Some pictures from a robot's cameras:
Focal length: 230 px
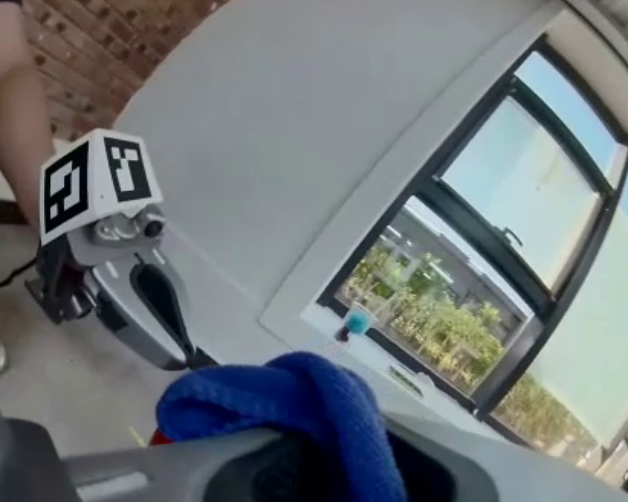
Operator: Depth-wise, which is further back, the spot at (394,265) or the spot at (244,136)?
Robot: The spot at (394,265)
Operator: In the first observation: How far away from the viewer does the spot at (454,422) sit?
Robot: 535 mm
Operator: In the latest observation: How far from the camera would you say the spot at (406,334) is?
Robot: 934 mm
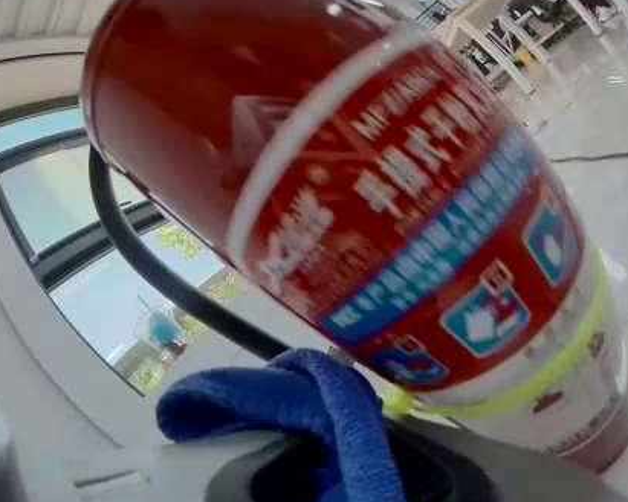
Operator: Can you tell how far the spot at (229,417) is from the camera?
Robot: 61 mm
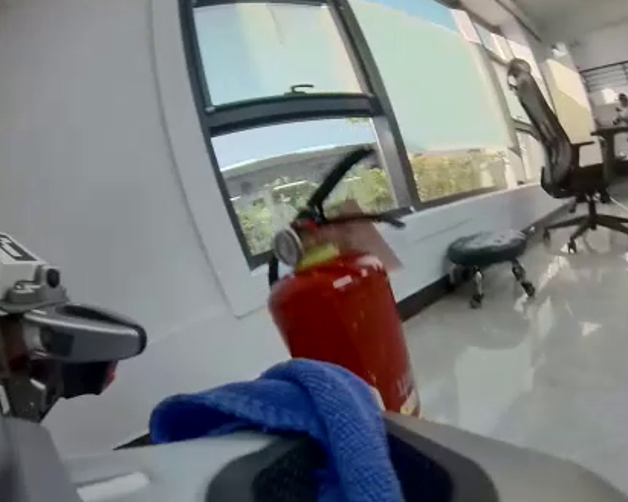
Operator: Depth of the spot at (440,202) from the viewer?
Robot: 1369 mm
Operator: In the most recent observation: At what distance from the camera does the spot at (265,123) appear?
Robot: 1063 mm
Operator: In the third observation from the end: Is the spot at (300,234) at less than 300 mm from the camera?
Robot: No
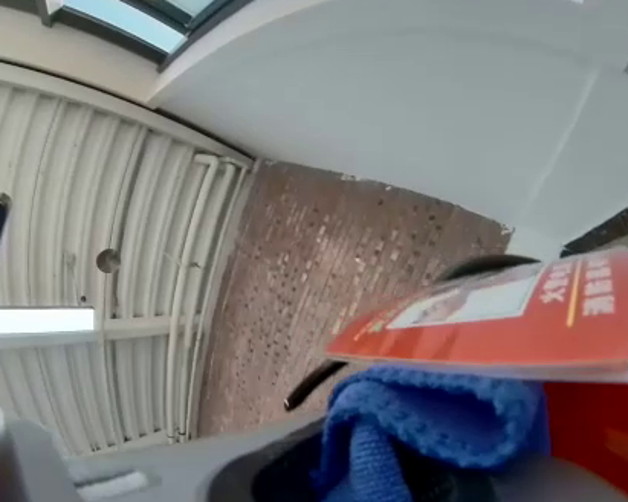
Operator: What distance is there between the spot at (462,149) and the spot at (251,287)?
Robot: 1873 mm
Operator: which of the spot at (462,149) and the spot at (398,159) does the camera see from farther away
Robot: The spot at (398,159)
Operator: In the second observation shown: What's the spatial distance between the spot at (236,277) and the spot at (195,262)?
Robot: 206 mm
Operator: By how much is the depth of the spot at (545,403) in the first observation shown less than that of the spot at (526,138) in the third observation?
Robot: 1199 mm
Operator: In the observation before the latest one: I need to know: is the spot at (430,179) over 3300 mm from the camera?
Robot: No
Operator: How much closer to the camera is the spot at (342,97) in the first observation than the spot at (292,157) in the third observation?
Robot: 464 mm
